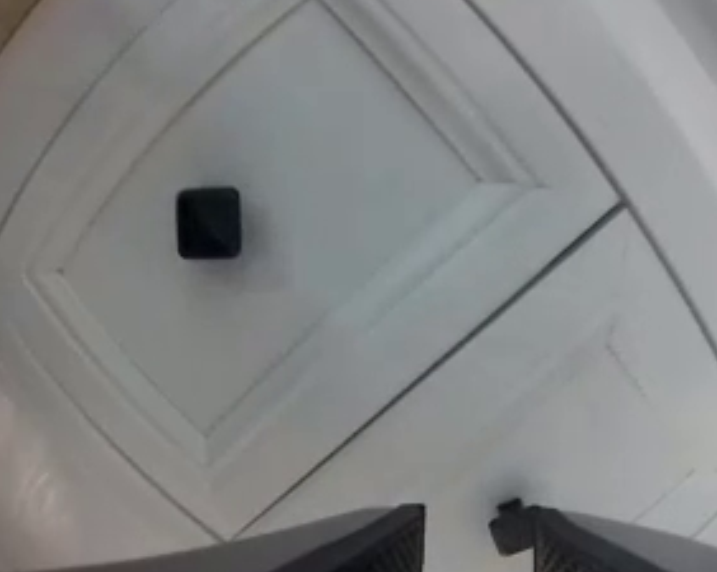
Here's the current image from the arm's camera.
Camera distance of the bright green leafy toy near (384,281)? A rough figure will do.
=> I can't tell, because I don't see any bright green leafy toy.
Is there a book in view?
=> No
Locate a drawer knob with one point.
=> (509,524)
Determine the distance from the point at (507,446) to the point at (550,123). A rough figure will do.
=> 164 mm
